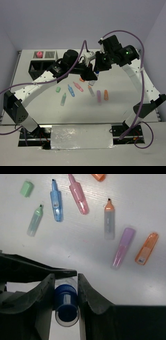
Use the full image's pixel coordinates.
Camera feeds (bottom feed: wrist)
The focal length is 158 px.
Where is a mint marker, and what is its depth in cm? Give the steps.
Location: (35, 221)
Edges: (30, 236), (41, 204)
Apparent span = √((41 − 30)² + (236 − 204)²) = 34 px
Physical span ≈ 10.5 cm
Distance = focal length × physical span / apparent span = 158 × 10.5 / 34 = 48.8 cm
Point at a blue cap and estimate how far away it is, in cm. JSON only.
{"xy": [66, 300], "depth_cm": 11.9}
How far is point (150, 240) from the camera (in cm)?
38.4
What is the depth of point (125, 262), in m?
0.427
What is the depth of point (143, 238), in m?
0.395
